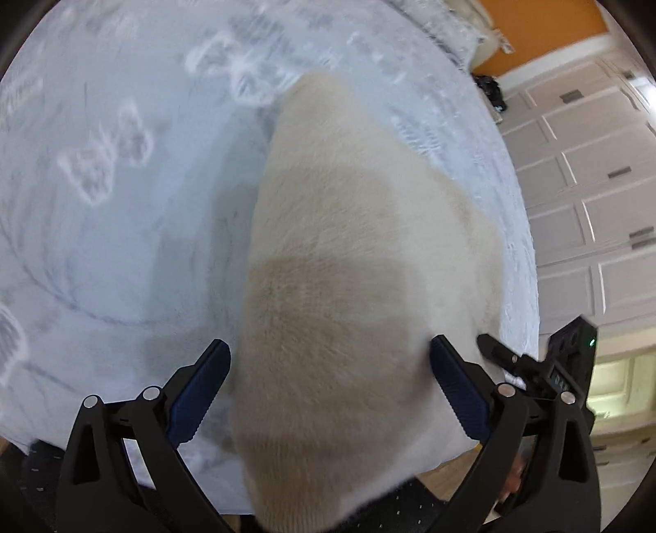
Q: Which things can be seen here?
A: A fuzzy cream cloth item, a pale butterfly-patterned sheet, two black gripper fingers with dark blue pads, white drawers and an orange wall.
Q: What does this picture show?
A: A wide-angle view from a gripper shows a fuzzy cream-coloured cloth item lying on a pale patterned sheet, with white furniture at the right.
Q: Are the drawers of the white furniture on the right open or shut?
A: Shut
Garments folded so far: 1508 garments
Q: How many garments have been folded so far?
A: 1508 garments
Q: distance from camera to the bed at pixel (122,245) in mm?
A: 97
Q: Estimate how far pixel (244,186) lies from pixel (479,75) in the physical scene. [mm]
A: 2421
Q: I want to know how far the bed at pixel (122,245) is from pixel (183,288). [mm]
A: 41
